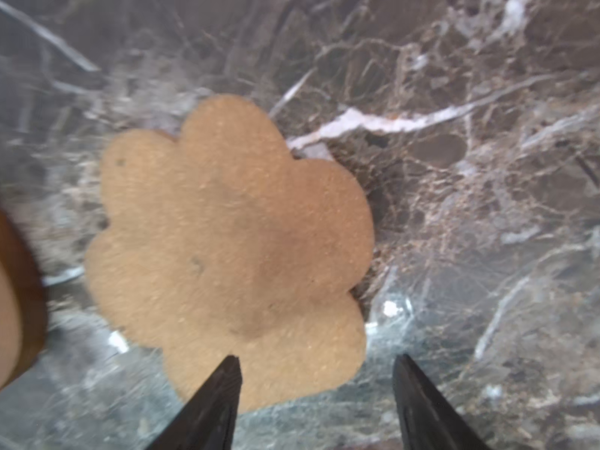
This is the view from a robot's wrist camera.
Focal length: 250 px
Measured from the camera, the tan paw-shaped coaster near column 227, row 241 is ten centimetres away.
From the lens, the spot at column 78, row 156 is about ten centimetres away.
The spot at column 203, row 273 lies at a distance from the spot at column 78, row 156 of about six centimetres.
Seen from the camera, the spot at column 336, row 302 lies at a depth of ten centimetres.
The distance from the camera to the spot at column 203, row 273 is ten centimetres.
